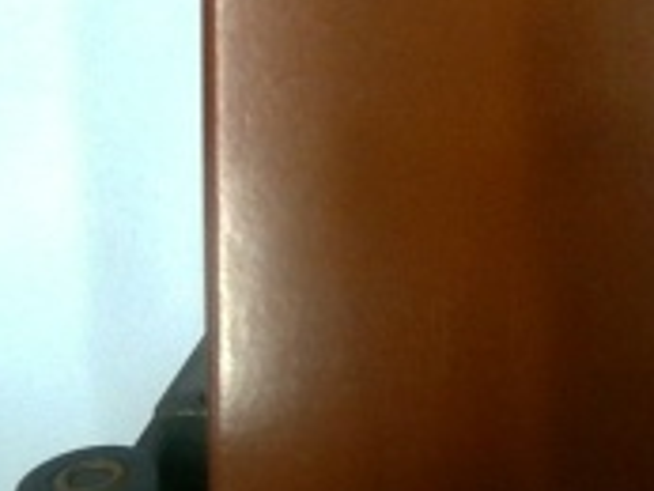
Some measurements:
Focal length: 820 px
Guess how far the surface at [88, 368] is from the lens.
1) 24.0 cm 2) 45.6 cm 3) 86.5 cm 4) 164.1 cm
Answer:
1
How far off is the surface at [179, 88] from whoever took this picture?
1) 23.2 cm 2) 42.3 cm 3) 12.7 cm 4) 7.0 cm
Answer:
1
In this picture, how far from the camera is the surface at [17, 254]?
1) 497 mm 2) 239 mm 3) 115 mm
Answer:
2
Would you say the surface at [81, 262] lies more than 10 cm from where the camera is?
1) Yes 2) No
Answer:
1
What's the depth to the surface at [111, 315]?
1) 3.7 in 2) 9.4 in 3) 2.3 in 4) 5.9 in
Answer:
2
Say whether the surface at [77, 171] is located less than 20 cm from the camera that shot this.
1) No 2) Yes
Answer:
1
